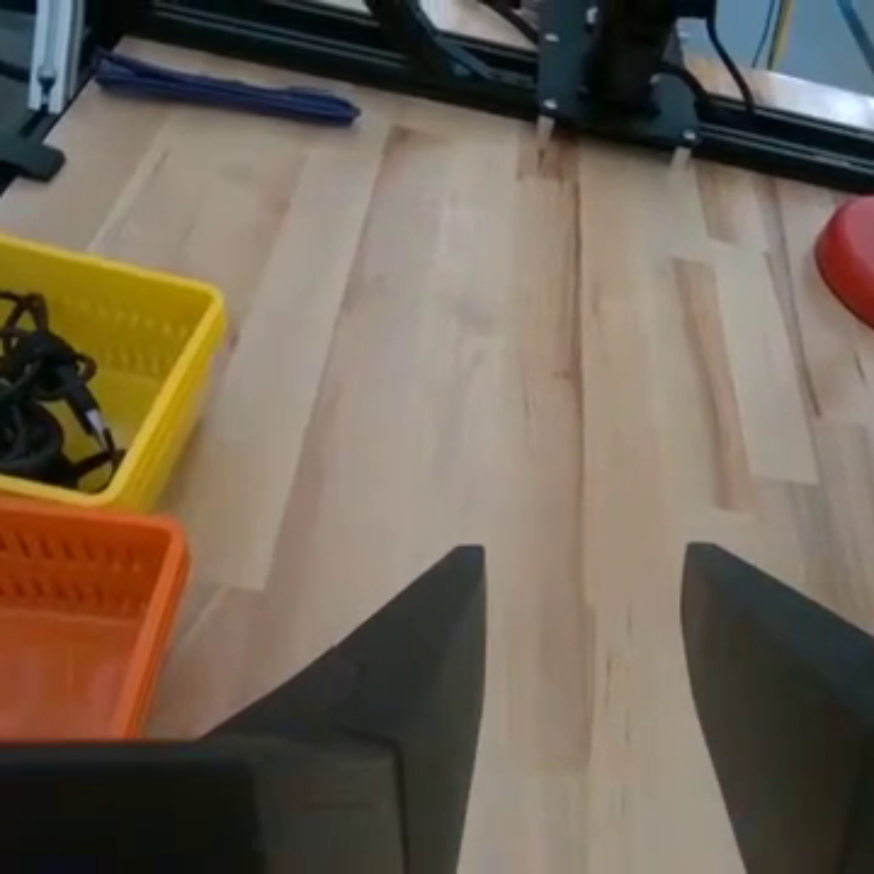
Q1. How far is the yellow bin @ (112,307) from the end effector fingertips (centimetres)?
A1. 30.1 centimetres

